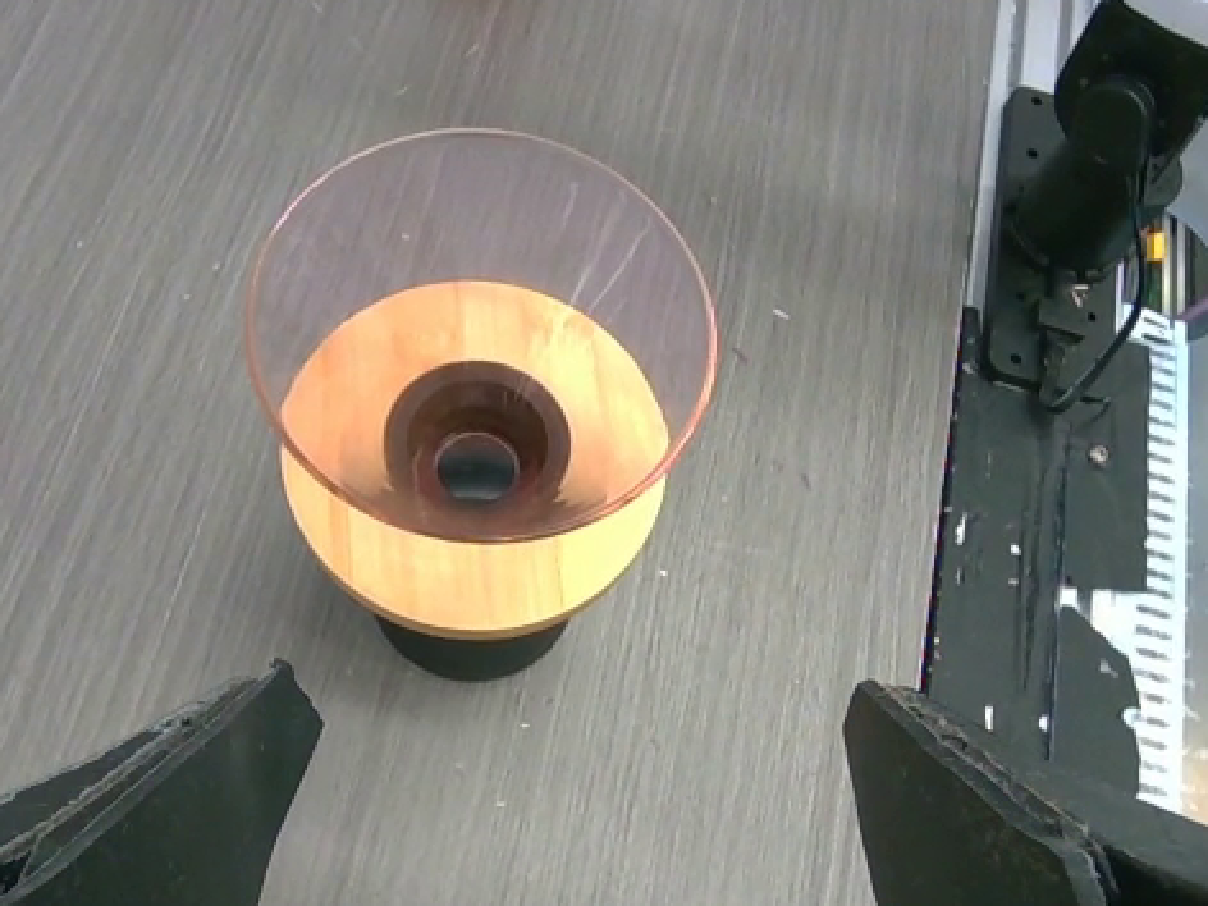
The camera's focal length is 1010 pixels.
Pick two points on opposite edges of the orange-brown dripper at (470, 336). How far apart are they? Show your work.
Actual size ≈ 11.6 cm
Edges: (246, 336), (715, 336)
Size in pixels = 715 - 246 = 469 px
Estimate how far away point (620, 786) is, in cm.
42.8
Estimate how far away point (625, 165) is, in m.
0.536
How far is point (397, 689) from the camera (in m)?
0.428
